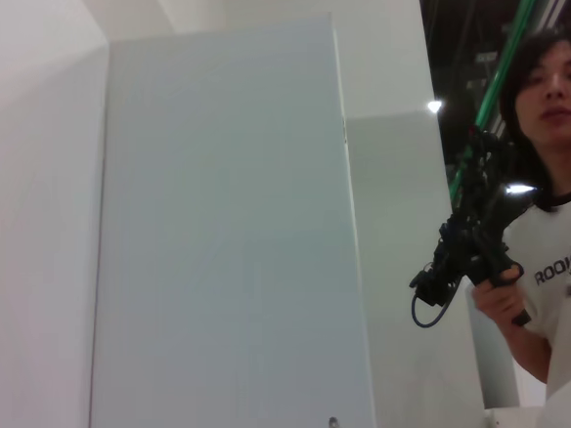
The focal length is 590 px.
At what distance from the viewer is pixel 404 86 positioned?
7.132 feet

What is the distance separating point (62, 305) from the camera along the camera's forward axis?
2.620ft

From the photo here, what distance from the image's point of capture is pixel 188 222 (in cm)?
91.3

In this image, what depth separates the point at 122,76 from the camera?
1.01 m

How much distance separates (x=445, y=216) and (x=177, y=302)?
4.281 ft

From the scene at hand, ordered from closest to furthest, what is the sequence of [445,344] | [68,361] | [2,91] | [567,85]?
[2,91], [68,361], [567,85], [445,344]

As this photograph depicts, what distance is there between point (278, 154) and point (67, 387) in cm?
44.8

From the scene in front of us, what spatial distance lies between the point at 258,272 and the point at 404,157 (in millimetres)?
1310

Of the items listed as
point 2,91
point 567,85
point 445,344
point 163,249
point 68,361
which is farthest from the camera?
point 445,344

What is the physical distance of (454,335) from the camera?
71.92 inches

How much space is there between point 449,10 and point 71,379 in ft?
14.60

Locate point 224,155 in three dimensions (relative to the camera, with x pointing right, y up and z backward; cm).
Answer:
(-9.7, 9.2, -94.3)

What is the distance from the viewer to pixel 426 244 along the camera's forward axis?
194.9cm

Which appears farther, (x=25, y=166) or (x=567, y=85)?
(x=567, y=85)

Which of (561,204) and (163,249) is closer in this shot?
(163,249)

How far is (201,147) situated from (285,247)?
0.716 feet

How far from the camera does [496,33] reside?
15.264 feet

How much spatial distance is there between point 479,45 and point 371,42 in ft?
9.58

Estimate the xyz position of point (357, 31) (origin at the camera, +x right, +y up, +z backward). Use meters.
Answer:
(0.273, 0.694, -2.282)

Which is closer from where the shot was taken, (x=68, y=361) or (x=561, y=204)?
(x=68, y=361)

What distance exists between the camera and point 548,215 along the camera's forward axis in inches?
45.97

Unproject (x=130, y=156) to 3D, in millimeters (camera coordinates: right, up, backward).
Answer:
(-249, 92, -962)

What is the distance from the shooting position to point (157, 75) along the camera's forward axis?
100.4 cm
